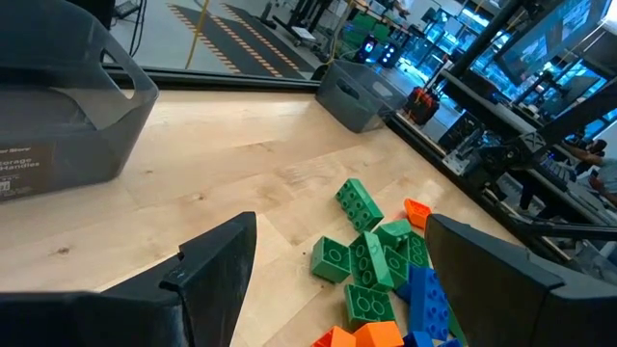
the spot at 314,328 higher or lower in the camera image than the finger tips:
Lower.
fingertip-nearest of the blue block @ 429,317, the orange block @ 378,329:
The orange block.
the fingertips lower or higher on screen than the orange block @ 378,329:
Higher.
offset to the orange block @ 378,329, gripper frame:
Right by 4.3 cm, then down by 14.3 cm, then forward by 9.4 cm.
